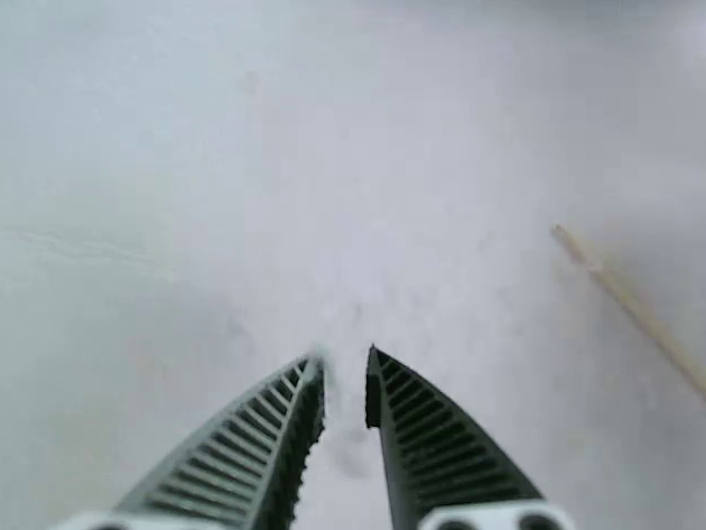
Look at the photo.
1. Is pixel column 275, row 160 nearer the camera than pixel column 130, row 461 is?
No.
2. please estimate depth for the chopstick @ column 632, row 310
Answer in cm.
Roughly 27.1 centimeters.
3. What distance is pixel column 0, row 419 from the camera at? Answer in cm.
Roughly 27.9 centimeters.
